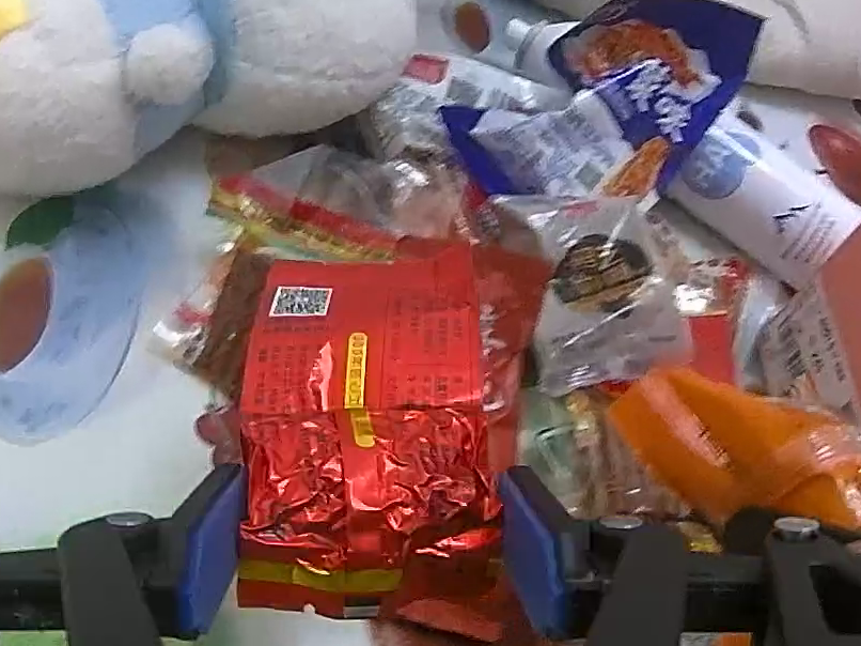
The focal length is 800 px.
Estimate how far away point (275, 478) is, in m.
0.150
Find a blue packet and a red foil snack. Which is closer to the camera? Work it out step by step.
Blue packet: at (653, 62), depth ≈ 36.4 cm
Red foil snack: at (362, 390), depth ≈ 16.5 cm
Compare the depths: 16.5 < 36.4
Answer: red foil snack
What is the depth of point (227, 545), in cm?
12.4
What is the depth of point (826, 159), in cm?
50.6
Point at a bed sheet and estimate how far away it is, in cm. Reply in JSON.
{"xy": [107, 448], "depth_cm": 27.3}
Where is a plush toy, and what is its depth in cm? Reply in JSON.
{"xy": [272, 14], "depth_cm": 30.8}
